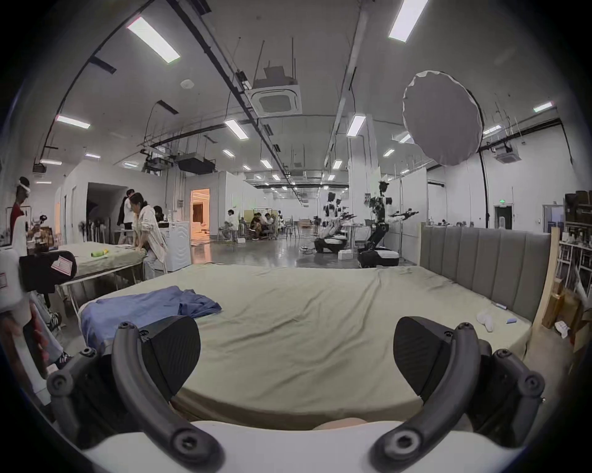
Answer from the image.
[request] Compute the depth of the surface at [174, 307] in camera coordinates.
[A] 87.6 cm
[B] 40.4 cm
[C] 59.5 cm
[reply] C
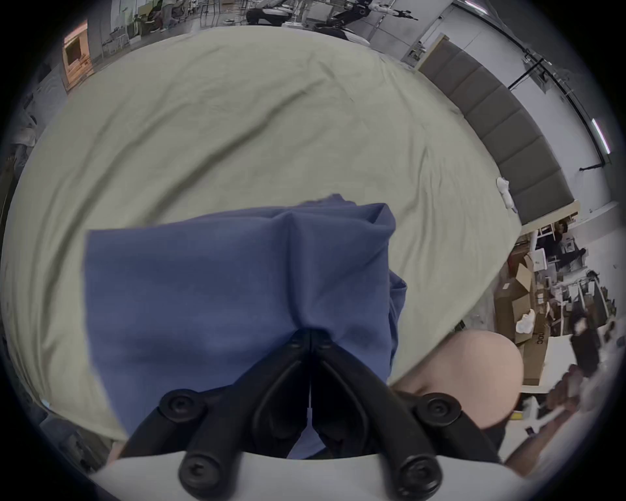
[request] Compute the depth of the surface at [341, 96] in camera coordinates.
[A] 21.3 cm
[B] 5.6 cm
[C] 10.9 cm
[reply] A
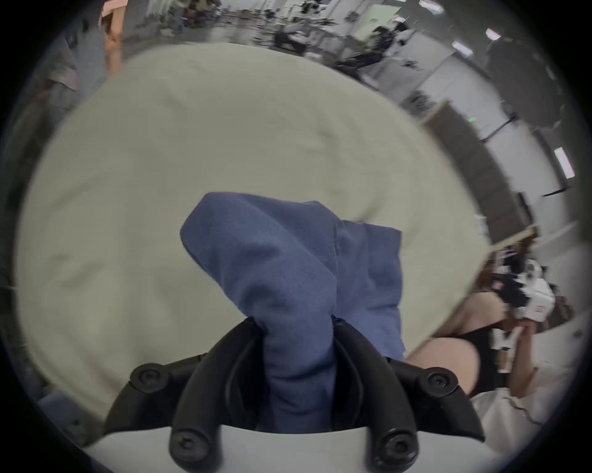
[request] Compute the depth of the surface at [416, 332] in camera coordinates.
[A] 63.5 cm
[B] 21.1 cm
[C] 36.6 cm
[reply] B
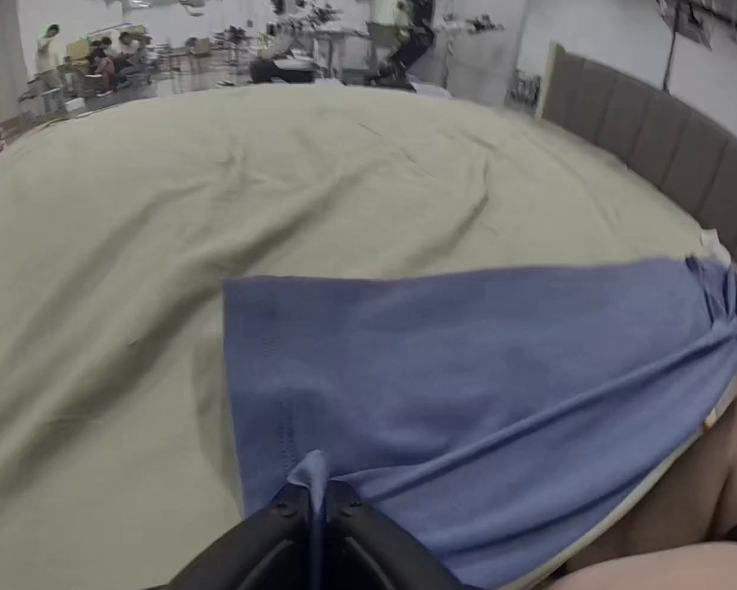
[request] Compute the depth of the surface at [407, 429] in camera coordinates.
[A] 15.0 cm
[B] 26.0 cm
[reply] A
